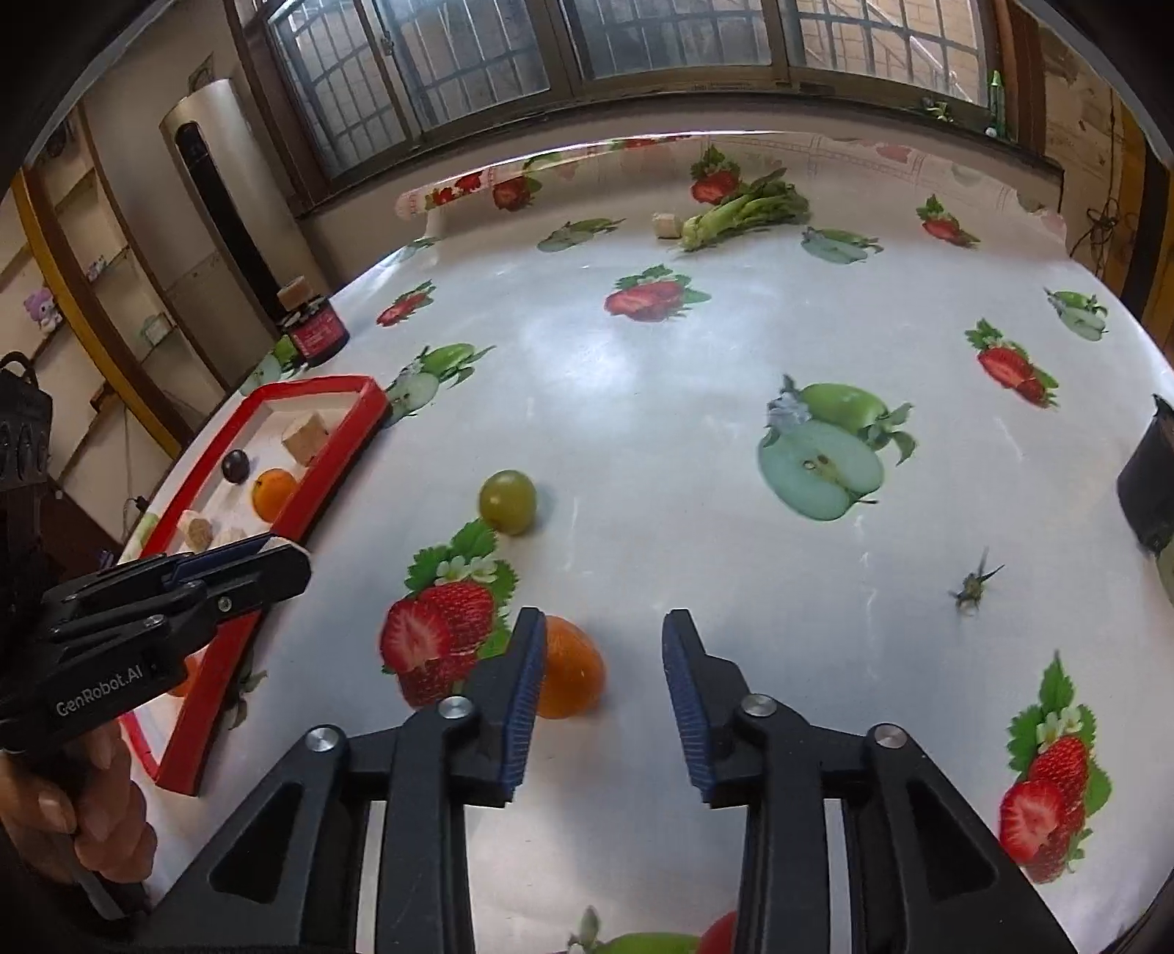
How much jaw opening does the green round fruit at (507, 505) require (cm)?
roughly 2.5 centimetres
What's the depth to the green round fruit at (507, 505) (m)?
That's 0.187 metres.
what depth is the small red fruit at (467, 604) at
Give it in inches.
About 7.3 inches.
